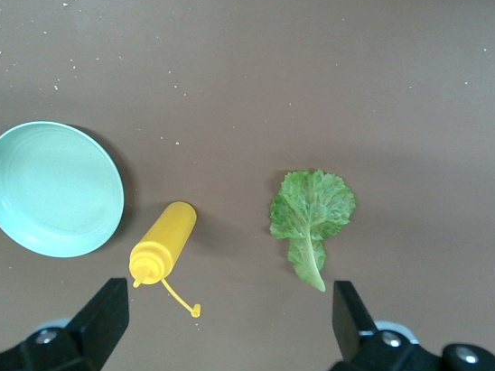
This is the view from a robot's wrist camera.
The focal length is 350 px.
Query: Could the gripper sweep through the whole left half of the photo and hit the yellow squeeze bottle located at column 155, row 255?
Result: Yes
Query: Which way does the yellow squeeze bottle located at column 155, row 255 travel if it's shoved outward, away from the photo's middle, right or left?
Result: Left
